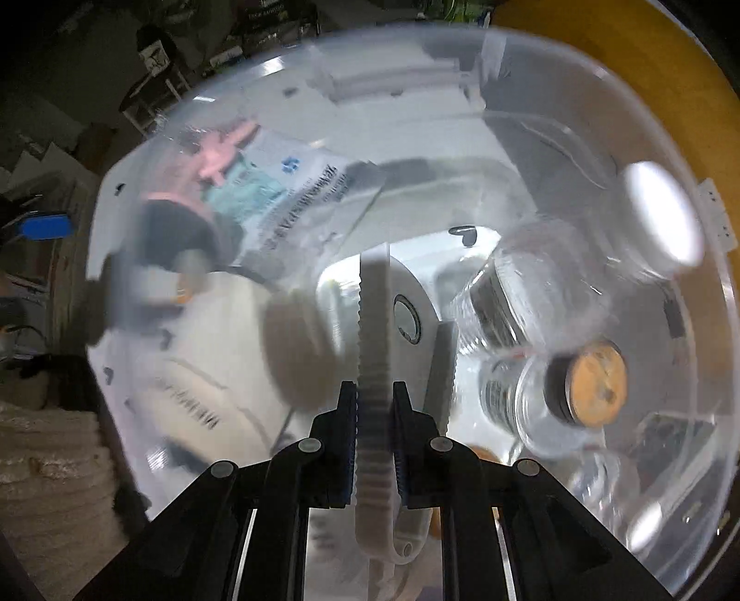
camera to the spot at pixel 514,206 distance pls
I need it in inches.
11.0in
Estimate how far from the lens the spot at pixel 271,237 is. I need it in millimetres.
270mm
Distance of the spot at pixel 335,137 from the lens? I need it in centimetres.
30.6cm
